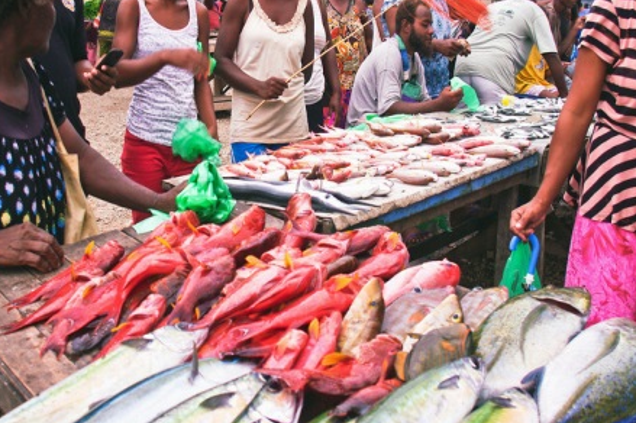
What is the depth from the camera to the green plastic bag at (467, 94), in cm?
592.2
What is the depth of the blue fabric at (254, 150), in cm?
439.6
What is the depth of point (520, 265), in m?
2.758
